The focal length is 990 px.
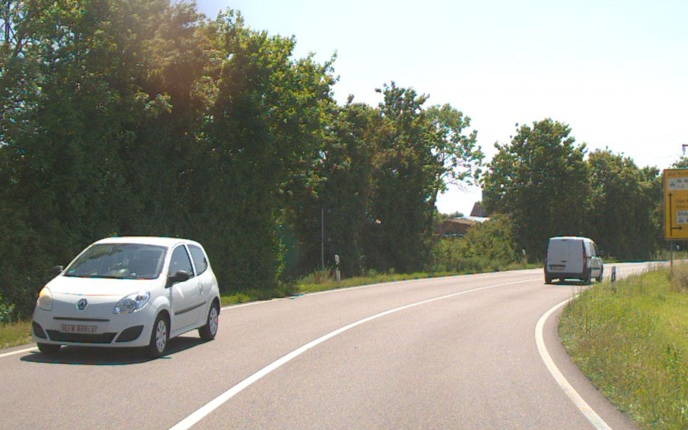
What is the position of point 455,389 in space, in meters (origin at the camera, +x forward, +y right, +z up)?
(10.50, 1.19, -1.78)

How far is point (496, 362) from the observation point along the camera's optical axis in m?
13.1

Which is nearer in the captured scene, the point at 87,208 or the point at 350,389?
the point at 350,389

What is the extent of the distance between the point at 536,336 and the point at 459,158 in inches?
1269

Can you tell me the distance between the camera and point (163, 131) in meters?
23.8

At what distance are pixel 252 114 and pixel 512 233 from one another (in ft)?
116

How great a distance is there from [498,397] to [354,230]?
2938cm

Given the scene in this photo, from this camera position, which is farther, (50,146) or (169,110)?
(169,110)

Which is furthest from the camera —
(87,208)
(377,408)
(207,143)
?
(207,143)

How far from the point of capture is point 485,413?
9.24m

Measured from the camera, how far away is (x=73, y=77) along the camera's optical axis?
2031cm

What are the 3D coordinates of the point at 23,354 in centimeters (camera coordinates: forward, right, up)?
(1282, -417, -172)

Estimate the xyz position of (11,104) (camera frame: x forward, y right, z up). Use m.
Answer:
(18.63, -6.24, 1.98)

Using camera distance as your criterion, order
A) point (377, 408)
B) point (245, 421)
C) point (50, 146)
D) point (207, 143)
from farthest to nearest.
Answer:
point (207, 143)
point (50, 146)
point (377, 408)
point (245, 421)

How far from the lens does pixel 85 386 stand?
33.0 ft

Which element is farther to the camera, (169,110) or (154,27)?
(154,27)

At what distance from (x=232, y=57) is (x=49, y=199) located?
9822mm

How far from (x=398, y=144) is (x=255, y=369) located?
31.7m

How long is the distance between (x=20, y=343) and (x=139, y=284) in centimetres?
239

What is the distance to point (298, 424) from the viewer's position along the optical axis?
8.24 meters

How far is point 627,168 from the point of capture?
71464 millimetres

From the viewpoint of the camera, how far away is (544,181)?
61.4 metres

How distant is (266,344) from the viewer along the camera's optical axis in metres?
14.5
